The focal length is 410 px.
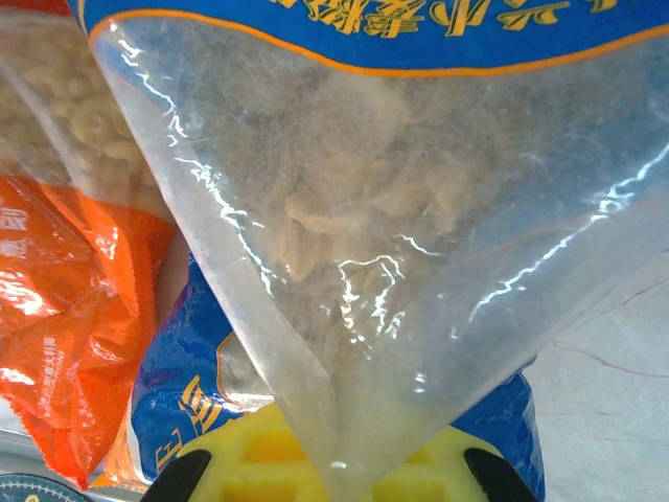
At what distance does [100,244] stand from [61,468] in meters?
0.118

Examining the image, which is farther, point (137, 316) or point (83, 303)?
point (83, 303)

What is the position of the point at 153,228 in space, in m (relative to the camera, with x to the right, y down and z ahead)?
(-0.094, -0.013, 0.219)

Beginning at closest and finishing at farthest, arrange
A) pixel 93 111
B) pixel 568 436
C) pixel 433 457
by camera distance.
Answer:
pixel 433 457, pixel 93 111, pixel 568 436

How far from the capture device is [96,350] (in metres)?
0.219

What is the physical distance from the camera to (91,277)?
23.4 cm

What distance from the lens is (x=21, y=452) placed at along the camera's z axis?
281 mm

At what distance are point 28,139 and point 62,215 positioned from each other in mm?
42

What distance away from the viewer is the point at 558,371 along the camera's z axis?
0.228 metres

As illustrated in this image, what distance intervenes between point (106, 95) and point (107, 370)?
14.5 centimetres

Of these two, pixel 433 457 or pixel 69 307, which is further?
pixel 69 307

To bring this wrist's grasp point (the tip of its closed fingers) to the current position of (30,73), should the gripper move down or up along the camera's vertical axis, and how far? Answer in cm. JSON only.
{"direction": "up", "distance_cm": 12.7}

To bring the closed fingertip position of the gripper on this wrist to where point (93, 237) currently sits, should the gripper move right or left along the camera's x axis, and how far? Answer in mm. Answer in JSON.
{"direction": "left", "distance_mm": 130}

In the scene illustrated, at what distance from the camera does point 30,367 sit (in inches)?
9.50

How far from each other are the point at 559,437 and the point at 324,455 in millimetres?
225

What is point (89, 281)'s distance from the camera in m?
0.235

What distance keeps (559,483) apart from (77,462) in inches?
10.21

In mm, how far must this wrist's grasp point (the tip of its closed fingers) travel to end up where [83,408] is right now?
185

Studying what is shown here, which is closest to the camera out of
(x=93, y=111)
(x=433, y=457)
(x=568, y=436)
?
(x=433, y=457)

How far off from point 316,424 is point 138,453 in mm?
84

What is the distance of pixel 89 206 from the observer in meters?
0.210

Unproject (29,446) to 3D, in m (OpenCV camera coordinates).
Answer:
(-0.207, 0.133, 0.280)

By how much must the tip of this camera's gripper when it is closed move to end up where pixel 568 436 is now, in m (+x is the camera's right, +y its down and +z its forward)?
(0.133, 0.069, 0.136)

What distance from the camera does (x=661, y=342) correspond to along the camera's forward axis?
0.220m

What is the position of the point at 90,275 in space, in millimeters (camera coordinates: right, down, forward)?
(-137, 13, 234)

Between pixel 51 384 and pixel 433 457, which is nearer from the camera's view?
pixel 433 457

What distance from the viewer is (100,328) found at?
22.2 cm
